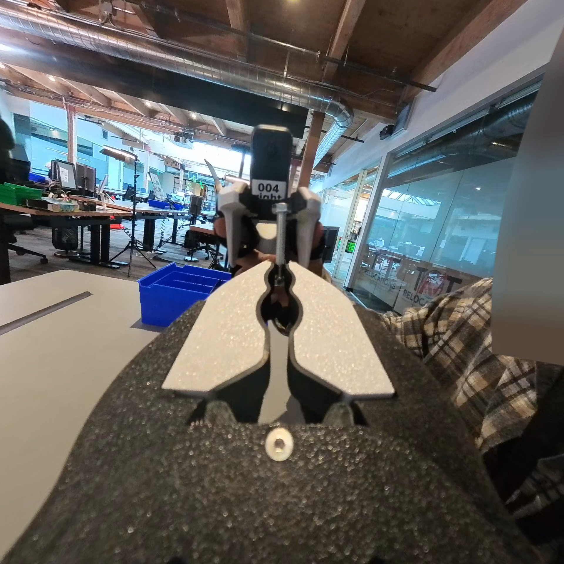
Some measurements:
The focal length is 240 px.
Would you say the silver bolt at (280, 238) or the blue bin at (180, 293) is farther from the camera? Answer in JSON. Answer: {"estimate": "blue bin"}
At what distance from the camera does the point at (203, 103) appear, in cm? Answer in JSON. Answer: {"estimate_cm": 379.6}
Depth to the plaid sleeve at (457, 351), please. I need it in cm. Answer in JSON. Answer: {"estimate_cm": 36.4}
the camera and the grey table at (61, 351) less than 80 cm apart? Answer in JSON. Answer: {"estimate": true}
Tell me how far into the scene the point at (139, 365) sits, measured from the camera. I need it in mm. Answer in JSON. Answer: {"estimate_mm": 69}
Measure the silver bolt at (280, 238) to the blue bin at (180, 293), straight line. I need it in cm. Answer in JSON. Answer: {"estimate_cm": 44.0}
